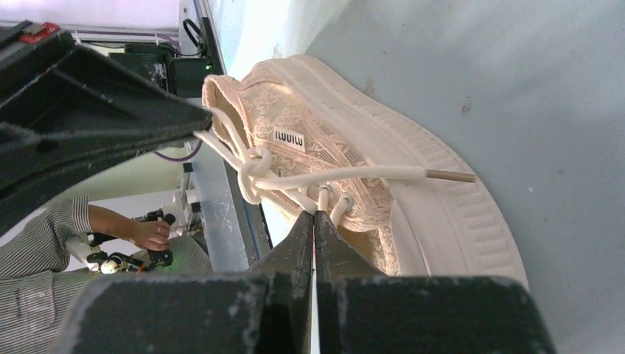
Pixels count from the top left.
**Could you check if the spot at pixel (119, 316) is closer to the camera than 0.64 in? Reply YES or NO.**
NO.

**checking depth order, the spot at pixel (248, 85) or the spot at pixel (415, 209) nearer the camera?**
spot at pixel (415, 209)

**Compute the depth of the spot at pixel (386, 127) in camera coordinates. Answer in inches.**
6.6

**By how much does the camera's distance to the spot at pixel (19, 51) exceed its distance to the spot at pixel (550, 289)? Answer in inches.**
1.0

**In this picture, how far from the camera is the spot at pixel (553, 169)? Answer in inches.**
4.6

